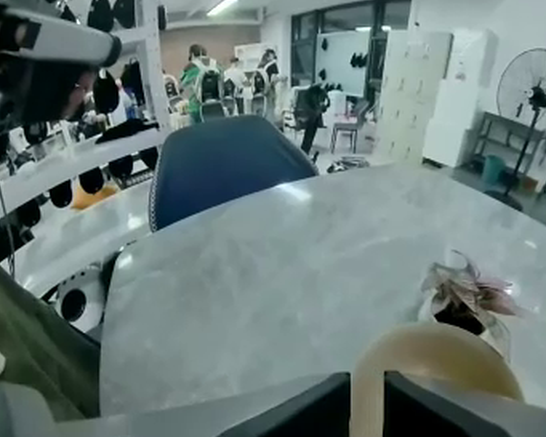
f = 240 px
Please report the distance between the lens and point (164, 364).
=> 20.9 cm
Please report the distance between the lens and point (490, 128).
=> 202.2 cm
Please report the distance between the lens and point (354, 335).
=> 19.3 cm
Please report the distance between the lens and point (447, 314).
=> 13.6 cm
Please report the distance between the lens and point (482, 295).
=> 11.9 cm
